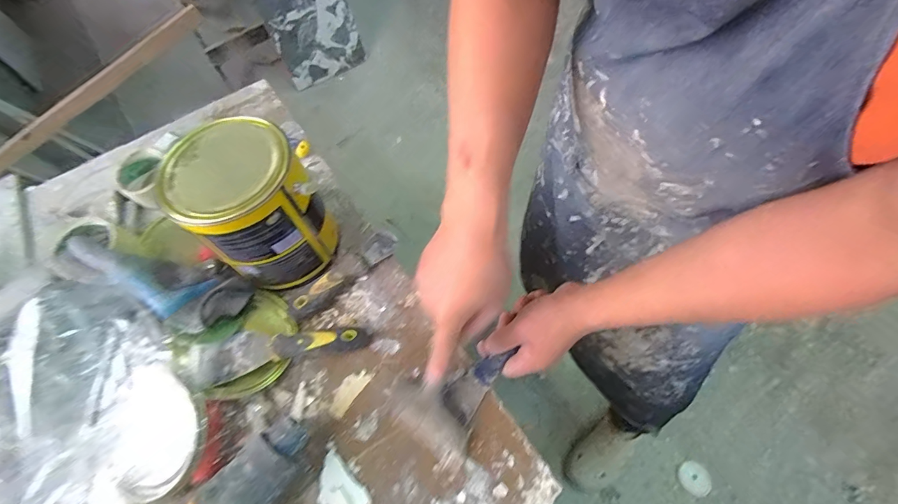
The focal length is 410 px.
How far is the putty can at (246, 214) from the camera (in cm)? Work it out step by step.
Opposite edges: (179, 140), (330, 263)
Physical size parallel to the image plane ≈ 23.4 cm
Size in the image = √((330 - 179)² + (263 - 140)²) = 195 px
Depth = focal length × physical size / size in the image = 410 × 23.4 / 195 = 49.2 cm
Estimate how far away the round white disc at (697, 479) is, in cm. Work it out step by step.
Opposite edges: (695, 461), (695, 496)
Physical size parallel to the image plane ≈ 8.7 cm
Size in the image = 496 - 461 = 35 px
Depth = focal length × physical size / size in the image = 410 × 8.7 / 35 = 101.9 cm
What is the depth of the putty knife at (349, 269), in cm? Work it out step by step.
Opposite edges: (295, 311), (391, 234)
Physical size parallel to the image plane ≈ 16.1 cm
Size in the image = √((391 - 295)² + (311 - 234)²) = 123 px
Depth = focal length × physical size / size in the image = 410 × 16.1 / 123 = 53.7 cm
